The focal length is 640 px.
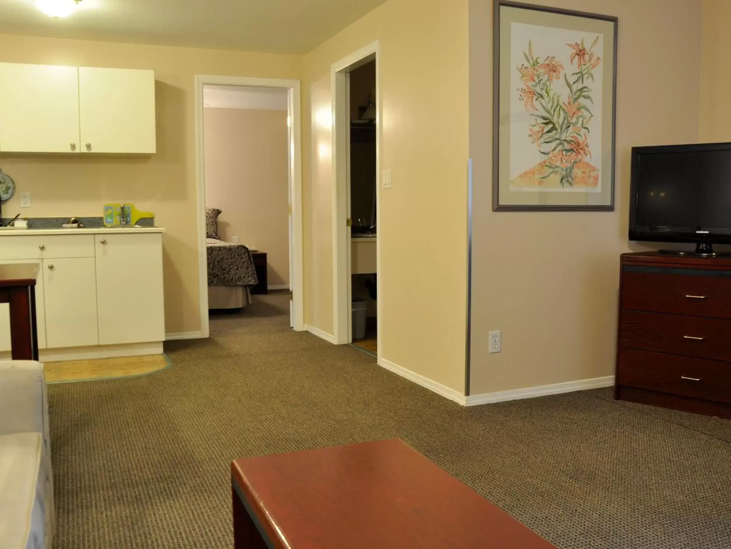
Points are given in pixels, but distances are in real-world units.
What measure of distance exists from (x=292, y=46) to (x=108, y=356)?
8.90 ft

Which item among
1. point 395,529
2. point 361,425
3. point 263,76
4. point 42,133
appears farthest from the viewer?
point 263,76

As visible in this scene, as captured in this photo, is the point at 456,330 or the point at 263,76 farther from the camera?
the point at 263,76

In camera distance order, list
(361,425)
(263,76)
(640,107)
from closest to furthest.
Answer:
1. (361,425)
2. (640,107)
3. (263,76)

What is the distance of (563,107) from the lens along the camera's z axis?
3.40 meters

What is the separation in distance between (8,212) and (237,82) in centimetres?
197

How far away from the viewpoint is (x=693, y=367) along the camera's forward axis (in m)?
3.19

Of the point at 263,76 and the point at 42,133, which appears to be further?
the point at 263,76

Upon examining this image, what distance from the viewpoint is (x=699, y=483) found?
237 centimetres

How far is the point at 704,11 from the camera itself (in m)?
3.79

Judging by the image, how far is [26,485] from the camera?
1.35 m

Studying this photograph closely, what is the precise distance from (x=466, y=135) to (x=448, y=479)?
85.0 inches

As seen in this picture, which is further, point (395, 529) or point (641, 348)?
point (641, 348)

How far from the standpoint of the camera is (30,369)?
1.71 metres

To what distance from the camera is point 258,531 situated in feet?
4.62

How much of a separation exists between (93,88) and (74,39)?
1.66 ft

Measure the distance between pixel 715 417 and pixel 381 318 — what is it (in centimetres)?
193

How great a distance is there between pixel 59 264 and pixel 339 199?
1986 millimetres

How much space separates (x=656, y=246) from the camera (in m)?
3.86

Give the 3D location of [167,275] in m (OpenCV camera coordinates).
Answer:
(-1.56, 0.01, 5.03)

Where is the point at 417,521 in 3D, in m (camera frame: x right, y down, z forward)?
(0.10, 0.46, 1.20)

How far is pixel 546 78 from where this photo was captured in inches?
132

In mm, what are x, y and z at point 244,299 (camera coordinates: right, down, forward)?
(-1226, 255, 6473)
